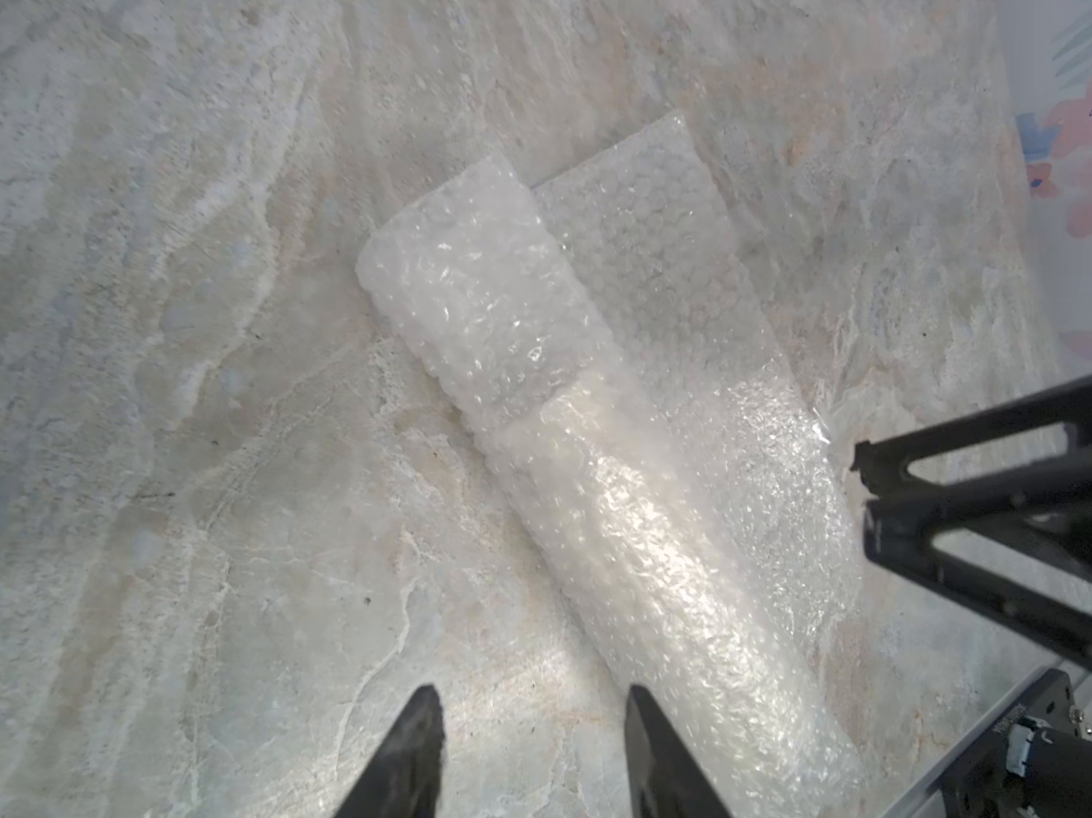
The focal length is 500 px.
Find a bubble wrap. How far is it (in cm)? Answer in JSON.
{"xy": [636, 216], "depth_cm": 27.3}
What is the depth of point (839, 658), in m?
0.317
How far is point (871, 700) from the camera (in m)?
0.330
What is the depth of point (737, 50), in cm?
32.0
